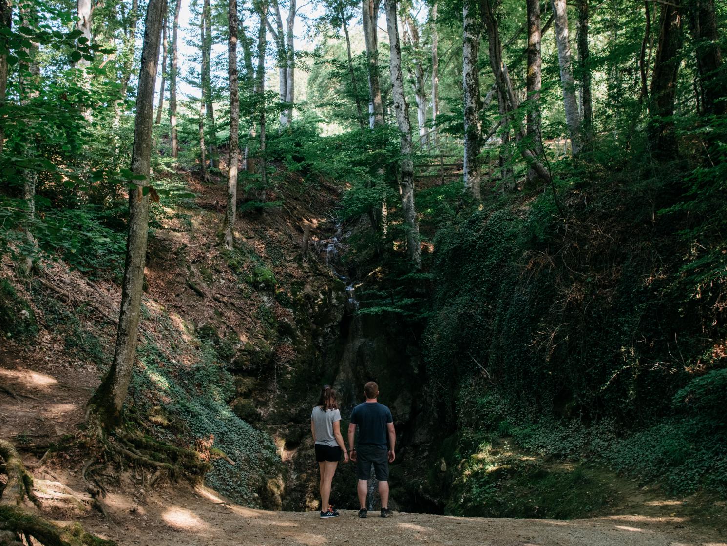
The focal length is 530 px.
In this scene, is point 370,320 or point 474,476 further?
point 370,320

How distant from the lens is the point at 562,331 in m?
10.7

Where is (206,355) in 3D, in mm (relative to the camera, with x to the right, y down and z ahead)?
(-4080, 2146, 13506)

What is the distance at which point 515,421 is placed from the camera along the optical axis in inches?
442

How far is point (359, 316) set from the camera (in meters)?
17.9

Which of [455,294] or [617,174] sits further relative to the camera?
[455,294]

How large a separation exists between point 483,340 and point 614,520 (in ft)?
21.6

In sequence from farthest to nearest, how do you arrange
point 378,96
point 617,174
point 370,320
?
point 378,96, point 370,320, point 617,174

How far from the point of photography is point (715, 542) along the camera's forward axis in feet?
18.1

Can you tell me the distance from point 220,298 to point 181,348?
2.96 meters

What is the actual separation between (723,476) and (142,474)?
773 centimetres

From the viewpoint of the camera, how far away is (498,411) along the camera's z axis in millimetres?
11721

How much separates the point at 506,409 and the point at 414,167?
1252 cm

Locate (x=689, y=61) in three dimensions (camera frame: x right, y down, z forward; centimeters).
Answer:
(727, -471, 1211)

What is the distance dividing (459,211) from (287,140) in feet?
25.9

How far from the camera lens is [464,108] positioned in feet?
56.9

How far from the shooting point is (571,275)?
1103 centimetres

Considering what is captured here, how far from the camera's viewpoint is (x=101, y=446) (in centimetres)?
708

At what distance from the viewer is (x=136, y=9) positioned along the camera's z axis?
21295 mm

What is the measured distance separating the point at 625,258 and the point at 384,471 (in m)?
6.33

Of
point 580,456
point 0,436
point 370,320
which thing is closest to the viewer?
point 0,436

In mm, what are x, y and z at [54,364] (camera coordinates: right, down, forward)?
(-5930, 1759, 9861)
